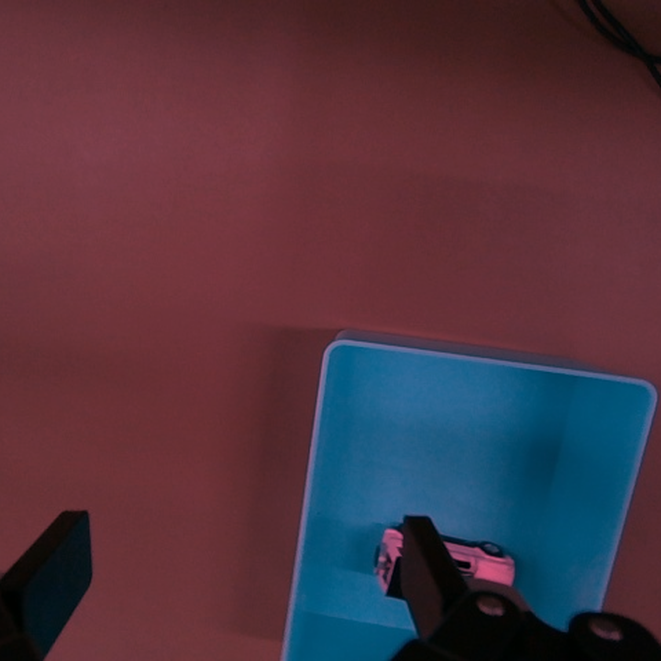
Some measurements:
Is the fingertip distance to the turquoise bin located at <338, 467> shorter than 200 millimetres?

No

